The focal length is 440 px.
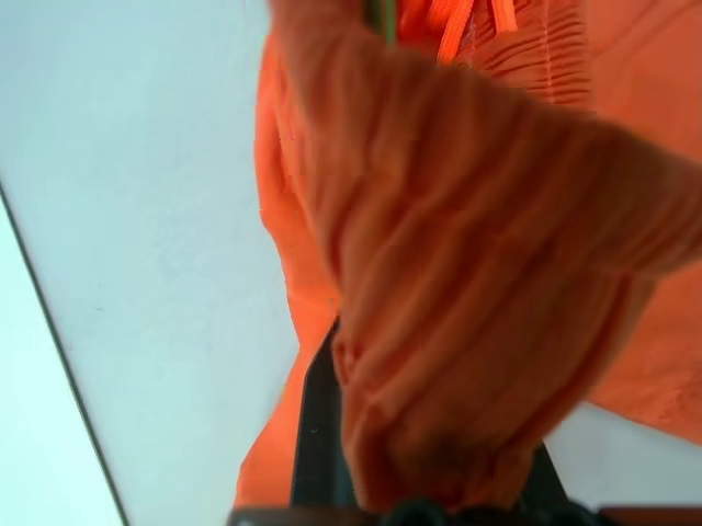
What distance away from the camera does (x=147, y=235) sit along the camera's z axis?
0.30 m

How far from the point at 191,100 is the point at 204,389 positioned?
0.20 meters

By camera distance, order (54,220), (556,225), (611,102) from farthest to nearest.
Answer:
(54,220) > (611,102) > (556,225)

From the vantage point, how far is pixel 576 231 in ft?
0.24

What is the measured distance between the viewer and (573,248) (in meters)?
0.07

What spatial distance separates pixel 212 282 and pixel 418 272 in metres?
0.22

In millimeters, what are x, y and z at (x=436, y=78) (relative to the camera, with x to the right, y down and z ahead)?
(16, -34, 80)

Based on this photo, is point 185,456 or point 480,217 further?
point 185,456

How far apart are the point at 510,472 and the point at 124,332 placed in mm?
292

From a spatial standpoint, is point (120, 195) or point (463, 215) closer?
point (463, 215)

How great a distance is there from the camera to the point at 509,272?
0.07 m

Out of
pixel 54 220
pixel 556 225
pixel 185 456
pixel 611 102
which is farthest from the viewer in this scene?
pixel 54 220

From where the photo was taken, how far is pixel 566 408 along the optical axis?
7.4 cm

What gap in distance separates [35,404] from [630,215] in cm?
40.1

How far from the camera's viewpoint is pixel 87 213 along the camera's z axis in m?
0.33

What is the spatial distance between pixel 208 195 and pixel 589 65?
8.66 inches

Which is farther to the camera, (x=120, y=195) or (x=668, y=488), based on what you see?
(x=120, y=195)

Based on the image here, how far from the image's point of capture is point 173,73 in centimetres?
31.4

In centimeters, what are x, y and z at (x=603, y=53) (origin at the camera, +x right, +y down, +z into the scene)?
(9.1, -7.5, 15.3)

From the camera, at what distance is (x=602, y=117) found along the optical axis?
15.2 centimetres

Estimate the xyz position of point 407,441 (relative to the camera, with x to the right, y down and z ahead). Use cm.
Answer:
(1.0, 2.9, 7.1)

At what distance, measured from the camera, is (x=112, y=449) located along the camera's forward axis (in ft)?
0.95
